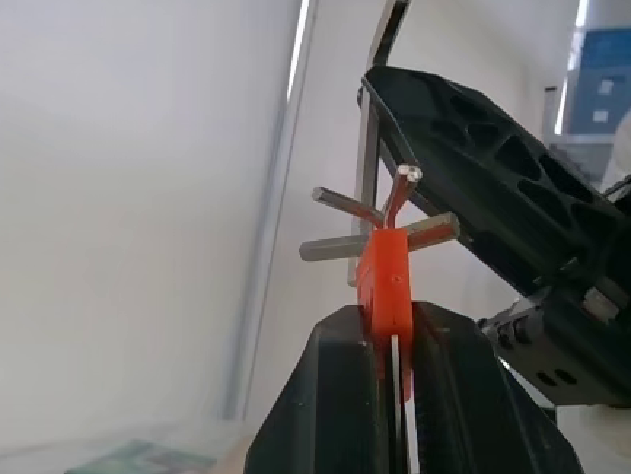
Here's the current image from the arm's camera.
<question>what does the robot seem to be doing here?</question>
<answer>handling a hex key set with the gripper</answer>
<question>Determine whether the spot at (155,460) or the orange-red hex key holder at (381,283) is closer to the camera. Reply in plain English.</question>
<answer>Weighing the spot at (155,460) against the orange-red hex key holder at (381,283) for camera distance, the nearer is the orange-red hex key holder at (381,283).</answer>
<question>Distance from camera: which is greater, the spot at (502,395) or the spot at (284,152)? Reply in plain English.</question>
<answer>Of the spot at (502,395) and the spot at (284,152), the one sitting further away is the spot at (284,152).</answer>
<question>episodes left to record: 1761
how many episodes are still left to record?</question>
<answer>1761 episodes</answer>
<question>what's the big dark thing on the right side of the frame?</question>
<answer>It's a black robot arm or gripper part with cutouts along its side.</answer>
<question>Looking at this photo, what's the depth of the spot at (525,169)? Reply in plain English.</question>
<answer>The depth of the spot at (525,169) is 4.7 inches.</answer>
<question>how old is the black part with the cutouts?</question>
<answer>can't tell from the photo</answer>
